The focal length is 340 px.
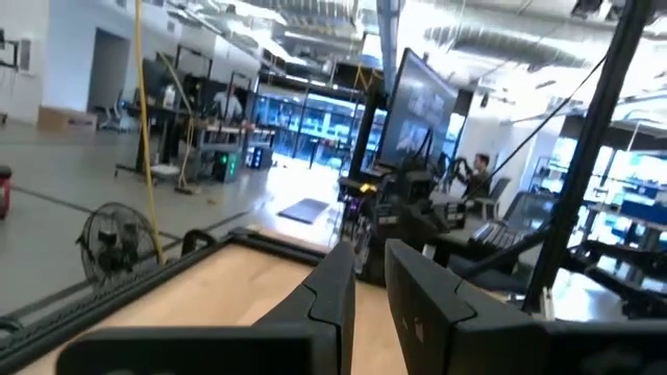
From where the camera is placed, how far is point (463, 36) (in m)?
3.986

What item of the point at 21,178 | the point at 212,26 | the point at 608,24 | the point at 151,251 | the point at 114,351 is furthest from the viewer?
the point at 212,26

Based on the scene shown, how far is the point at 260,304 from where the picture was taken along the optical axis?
1.993 feet

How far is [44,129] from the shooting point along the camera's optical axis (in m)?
5.277

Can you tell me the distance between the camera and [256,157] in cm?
533.2

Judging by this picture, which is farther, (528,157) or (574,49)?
(528,157)

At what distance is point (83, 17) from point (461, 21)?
543.6cm

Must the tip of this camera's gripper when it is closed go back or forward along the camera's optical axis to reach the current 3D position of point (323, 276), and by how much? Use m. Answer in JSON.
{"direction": "back", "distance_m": 0.032}

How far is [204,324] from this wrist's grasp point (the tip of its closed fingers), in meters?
0.495

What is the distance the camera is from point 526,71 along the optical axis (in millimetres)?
4549

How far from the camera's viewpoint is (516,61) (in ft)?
13.594

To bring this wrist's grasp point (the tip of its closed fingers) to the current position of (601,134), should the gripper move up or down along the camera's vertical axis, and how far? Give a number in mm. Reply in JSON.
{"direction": "up", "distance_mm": 133}

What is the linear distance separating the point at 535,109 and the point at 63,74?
6.923 meters

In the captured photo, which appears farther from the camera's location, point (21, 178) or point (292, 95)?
point (292, 95)

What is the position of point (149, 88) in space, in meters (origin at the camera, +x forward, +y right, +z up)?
(4.130, -2.301, 1.273)

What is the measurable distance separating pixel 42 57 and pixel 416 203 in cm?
632.7

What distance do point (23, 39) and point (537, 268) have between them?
655.2 centimetres

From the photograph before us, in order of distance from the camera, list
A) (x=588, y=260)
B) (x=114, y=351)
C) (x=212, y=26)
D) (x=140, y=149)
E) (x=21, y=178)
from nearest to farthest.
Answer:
1. (x=114, y=351)
2. (x=588, y=260)
3. (x=21, y=178)
4. (x=140, y=149)
5. (x=212, y=26)

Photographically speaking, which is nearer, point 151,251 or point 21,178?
point 151,251

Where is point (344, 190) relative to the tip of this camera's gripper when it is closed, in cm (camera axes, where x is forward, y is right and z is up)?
(133.2, 2.5, 2.4)

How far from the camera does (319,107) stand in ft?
16.945

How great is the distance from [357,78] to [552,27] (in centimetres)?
246.3

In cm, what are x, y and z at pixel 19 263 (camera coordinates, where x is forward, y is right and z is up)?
(197.4, -187.3, -42.5)

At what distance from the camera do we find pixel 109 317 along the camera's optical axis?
1.581 ft

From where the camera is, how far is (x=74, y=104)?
5.173 m

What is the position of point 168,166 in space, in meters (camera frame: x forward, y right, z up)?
(4.450, -2.223, 0.332)

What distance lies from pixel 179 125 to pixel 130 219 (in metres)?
3.125
